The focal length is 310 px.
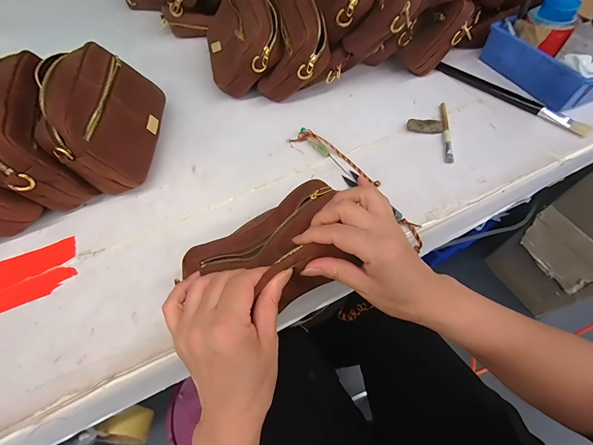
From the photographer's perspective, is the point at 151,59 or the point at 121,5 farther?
the point at 121,5

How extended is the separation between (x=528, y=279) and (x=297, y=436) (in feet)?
3.161

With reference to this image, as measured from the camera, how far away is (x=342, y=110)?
51.3 cm

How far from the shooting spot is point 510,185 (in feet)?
1.387

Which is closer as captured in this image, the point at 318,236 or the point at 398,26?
the point at 318,236

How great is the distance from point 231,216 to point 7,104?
268 millimetres

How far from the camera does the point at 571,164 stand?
1.499 feet

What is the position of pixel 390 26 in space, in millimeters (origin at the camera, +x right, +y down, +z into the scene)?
(136, -285, 451)

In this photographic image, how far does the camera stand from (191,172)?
447 millimetres

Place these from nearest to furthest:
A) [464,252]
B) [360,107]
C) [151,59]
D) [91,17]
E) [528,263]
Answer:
[360,107] → [151,59] → [91,17] → [528,263] → [464,252]

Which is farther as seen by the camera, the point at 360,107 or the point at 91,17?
the point at 91,17

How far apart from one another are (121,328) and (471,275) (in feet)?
3.846

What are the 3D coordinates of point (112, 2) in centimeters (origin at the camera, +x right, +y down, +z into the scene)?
(-44.0, -52.5, 74.4)

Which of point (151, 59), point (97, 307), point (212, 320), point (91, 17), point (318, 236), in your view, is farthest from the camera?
point (91, 17)

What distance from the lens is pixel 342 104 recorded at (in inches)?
20.56

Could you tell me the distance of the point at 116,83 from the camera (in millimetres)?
408

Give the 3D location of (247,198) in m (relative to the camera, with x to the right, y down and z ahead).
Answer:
(-0.066, -0.033, 0.419)

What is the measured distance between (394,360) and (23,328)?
0.494m

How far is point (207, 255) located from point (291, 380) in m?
0.298

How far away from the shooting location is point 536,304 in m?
1.042

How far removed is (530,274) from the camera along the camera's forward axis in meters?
1.014

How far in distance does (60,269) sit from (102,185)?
11.3cm

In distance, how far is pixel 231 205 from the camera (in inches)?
16.34
